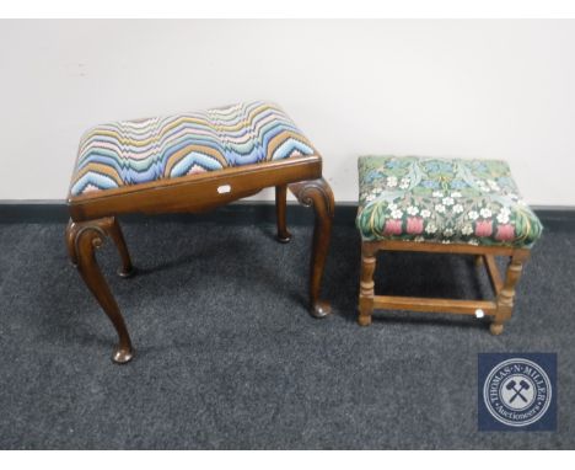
**Length of the square stool frame at (444, 305) (longest side)? In cm, please. Digits only.**
34

**Compute the real length of the stool seat cushion at (186, 145). In cm, please. Digits only.**
44

**Guess how far the square stool frame at (444, 305) is from the lens. In cm, please. Digits only.**
174

**What's the range from the camera to the stool seat cushion at (186, 145)? In cm, please. Digits only.**
157

